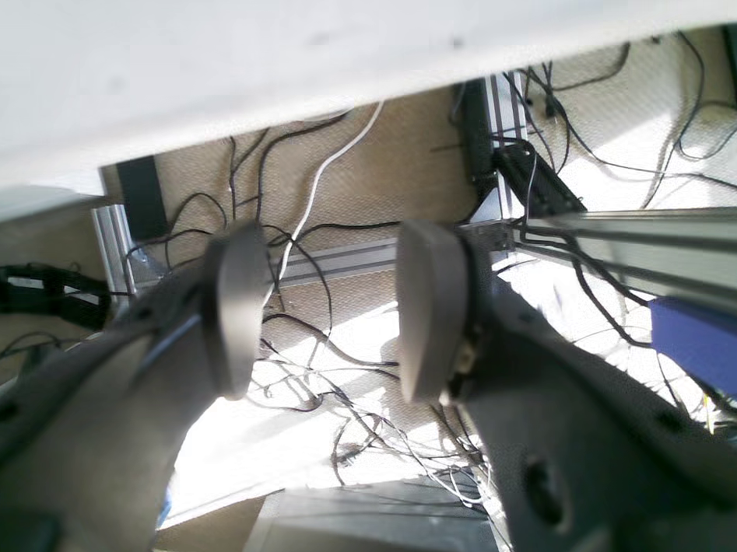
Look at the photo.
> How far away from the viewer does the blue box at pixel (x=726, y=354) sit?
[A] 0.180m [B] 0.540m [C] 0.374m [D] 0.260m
[D] 0.260m
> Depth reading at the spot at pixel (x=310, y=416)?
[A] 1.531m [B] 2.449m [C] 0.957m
[C] 0.957m
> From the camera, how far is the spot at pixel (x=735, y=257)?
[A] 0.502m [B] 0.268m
[B] 0.268m
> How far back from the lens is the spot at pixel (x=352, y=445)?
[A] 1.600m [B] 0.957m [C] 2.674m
[B] 0.957m
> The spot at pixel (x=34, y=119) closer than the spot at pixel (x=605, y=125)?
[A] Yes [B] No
[A] Yes
